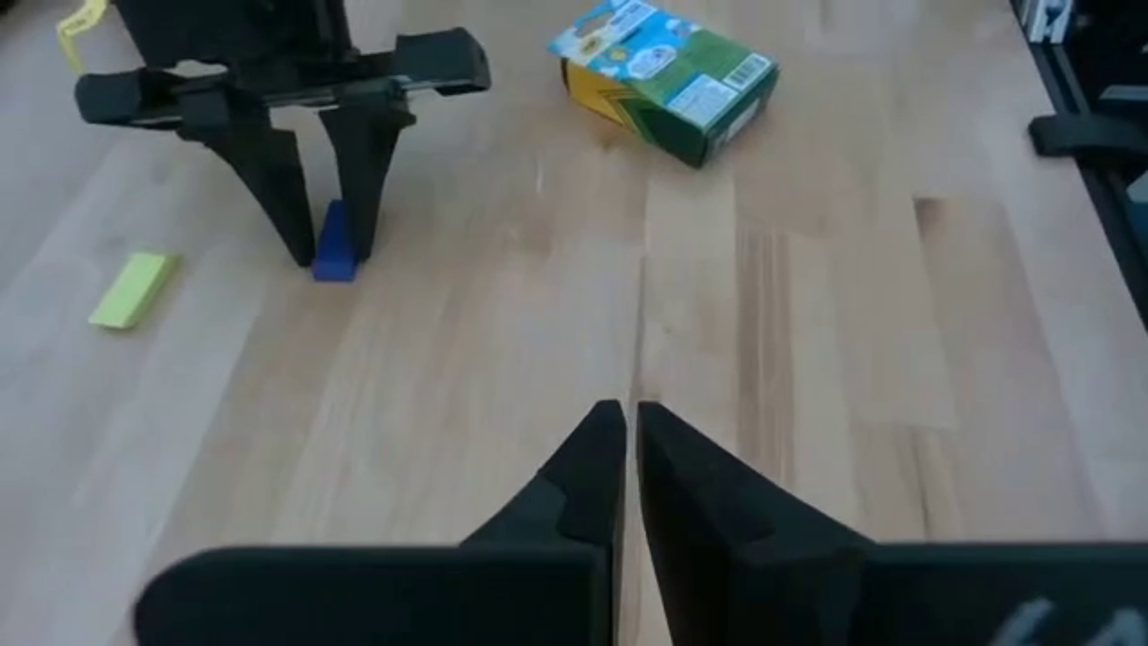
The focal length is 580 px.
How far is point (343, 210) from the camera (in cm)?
31.4
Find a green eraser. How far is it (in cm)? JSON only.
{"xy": [149, 268], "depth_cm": 30.0}
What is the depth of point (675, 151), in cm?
32.7
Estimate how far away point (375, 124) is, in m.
0.276
